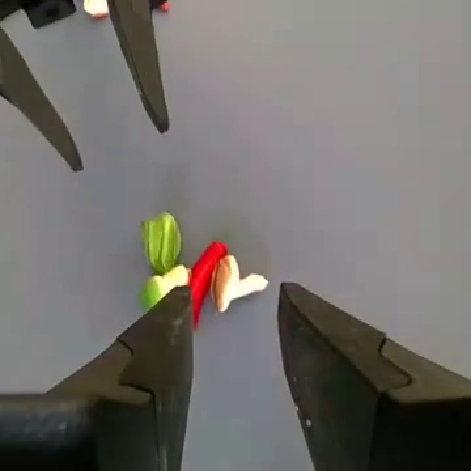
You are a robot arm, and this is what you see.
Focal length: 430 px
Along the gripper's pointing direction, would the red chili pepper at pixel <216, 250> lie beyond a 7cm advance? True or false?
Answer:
true
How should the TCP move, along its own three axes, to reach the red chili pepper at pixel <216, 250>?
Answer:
0.6cm to the right, 4.1cm down and 13.6cm forward
